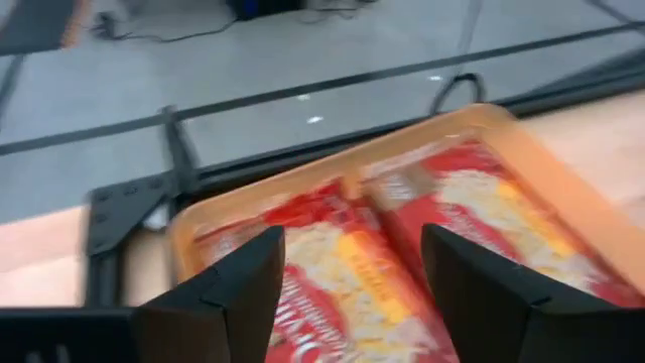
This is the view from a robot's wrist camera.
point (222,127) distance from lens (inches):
59.0
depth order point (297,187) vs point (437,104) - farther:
point (437,104)
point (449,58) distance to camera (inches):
73.5
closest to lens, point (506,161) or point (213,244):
point (213,244)
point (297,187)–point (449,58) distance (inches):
76.3
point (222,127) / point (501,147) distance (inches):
55.3
